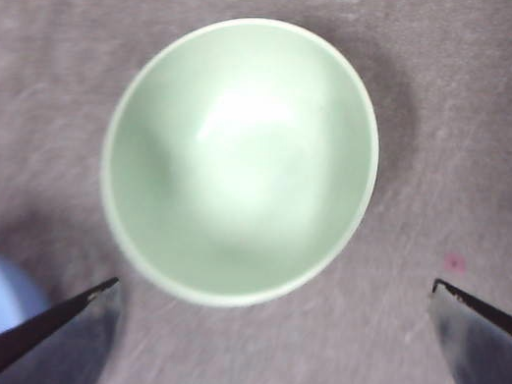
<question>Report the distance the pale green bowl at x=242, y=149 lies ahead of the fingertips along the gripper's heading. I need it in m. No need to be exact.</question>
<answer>0.14 metres.</answer>
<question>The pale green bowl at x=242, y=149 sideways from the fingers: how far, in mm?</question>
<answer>21 millimetres left.</answer>
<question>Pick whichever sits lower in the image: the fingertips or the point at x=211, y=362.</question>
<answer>The point at x=211, y=362.</answer>
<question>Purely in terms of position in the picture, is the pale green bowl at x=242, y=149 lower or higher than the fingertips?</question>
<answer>Higher.</answer>
